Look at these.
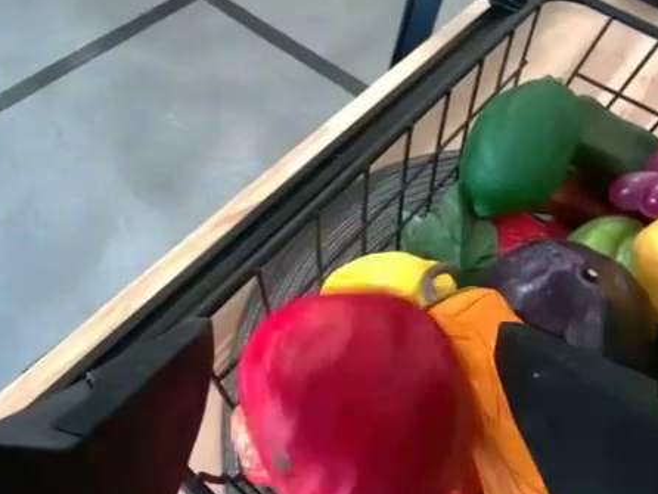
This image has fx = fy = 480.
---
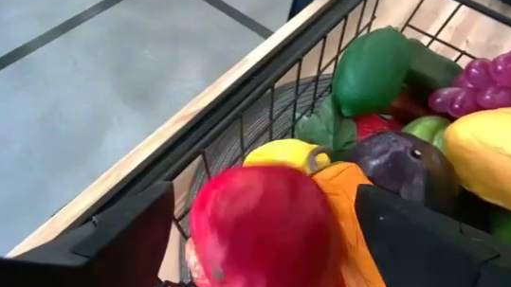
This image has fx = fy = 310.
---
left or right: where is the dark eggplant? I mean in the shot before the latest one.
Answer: right
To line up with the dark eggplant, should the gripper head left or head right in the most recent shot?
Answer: right
